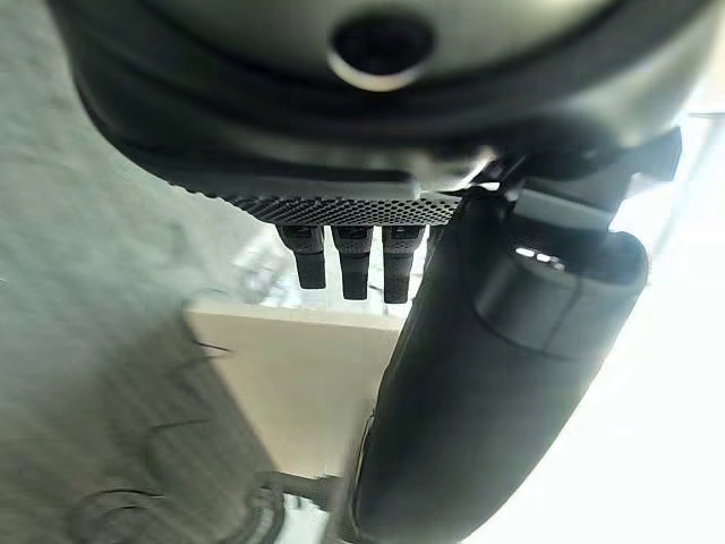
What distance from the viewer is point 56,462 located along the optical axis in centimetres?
64.4

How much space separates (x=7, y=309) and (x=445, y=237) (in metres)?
0.804

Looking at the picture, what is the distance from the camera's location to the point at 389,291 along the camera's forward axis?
0.590ft

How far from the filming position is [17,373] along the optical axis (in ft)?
1.895

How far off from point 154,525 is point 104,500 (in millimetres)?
197

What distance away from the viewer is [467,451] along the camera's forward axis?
0.067m

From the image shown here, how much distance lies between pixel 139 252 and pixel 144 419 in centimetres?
40.3

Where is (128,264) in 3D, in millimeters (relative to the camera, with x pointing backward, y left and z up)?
(-763, 557, 46)

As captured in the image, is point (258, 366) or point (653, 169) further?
point (258, 366)

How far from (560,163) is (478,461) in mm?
56

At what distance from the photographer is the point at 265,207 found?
0.300 feet

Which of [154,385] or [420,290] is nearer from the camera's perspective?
[420,290]

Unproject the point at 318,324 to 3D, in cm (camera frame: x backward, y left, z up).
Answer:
(-82.9, 14.6, -9.5)

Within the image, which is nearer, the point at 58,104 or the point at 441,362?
the point at 441,362

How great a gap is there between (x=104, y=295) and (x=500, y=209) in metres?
0.889

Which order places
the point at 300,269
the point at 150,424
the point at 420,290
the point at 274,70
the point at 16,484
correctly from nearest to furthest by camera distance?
1. the point at 274,70
2. the point at 420,290
3. the point at 300,269
4. the point at 16,484
5. the point at 150,424

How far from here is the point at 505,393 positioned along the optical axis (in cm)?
6.1

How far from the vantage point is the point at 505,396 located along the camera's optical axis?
0.061 m

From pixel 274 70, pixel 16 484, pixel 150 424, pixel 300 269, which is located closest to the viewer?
pixel 274 70

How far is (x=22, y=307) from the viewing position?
1.901 feet

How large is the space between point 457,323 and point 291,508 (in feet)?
2.852

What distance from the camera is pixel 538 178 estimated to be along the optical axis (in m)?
0.052

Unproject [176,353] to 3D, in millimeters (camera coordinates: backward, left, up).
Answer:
(-907, 537, -179)
